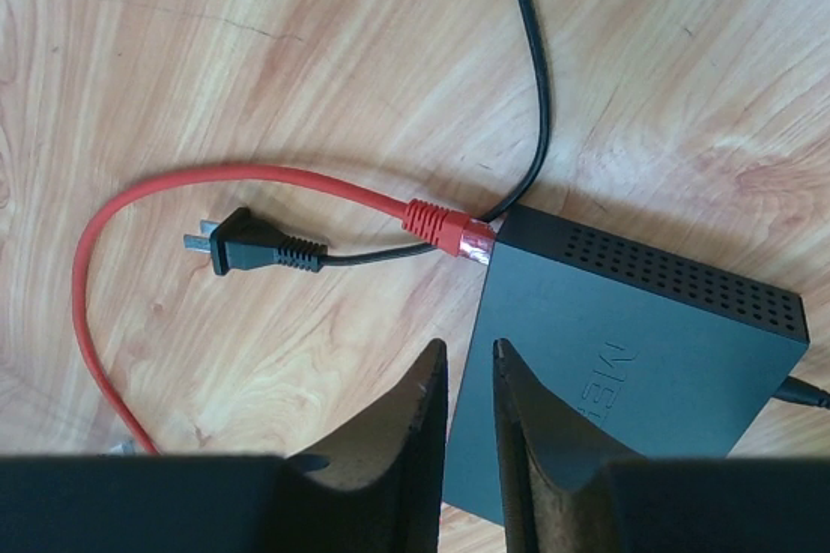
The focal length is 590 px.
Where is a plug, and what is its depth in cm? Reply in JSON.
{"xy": [242, 242], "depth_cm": 22.5}
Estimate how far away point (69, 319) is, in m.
0.342
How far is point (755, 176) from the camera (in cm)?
17.0
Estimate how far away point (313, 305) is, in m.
0.265
